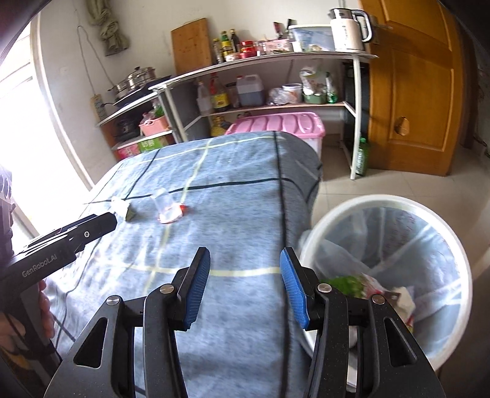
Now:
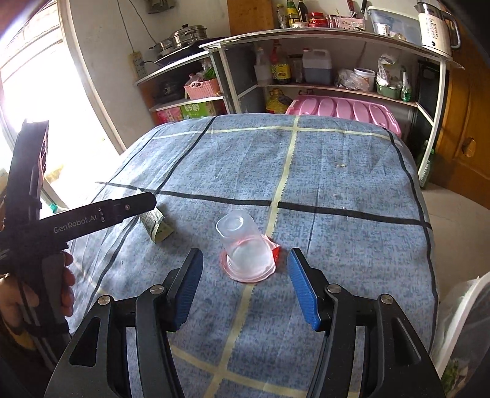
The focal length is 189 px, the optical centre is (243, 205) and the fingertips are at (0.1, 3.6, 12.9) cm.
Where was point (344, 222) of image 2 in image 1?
[220, 188]
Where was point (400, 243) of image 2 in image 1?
[255, 191]
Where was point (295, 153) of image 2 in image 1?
[203, 162]
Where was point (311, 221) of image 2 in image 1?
[203, 192]
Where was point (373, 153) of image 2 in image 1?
[253, 149]
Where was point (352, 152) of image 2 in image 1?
[238, 153]
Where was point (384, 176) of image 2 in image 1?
[255, 161]
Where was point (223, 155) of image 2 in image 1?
[163, 172]
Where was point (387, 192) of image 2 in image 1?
[252, 168]
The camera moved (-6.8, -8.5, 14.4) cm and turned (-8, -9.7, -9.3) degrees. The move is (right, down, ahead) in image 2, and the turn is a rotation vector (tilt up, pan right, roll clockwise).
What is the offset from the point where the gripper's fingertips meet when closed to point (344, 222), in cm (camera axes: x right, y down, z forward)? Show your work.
Same point in image 1: (220, 188)
Lens distortion: too large to triangulate
Estimated depth ≈ 15.1 cm
Right of the camera ≈ 9.0 cm
Down from the camera ≈ 1.5 cm
Offset = (right, down, depth) - fingertips = (9.0, 1.5, 15.1) - (0.1, 3.6, 12.9) = (8.9, -2.1, 2.2) cm
Is that point where the fingertips would close? no
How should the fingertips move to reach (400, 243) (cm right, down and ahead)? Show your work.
Same point in image 1: (255, 191)
Lens distortion: too large to triangulate
Estimated depth ≈ 11.9 cm
Right of the camera ≈ 13.5 cm
Down from the camera ≈ 3.3 cm
Offset = (right, down, depth) - fingertips = (13.5, 3.3, 11.9) - (0.1, 3.6, 12.9) = (13.4, -0.3, -1.0) cm
Is that point where the fingertips would close? no
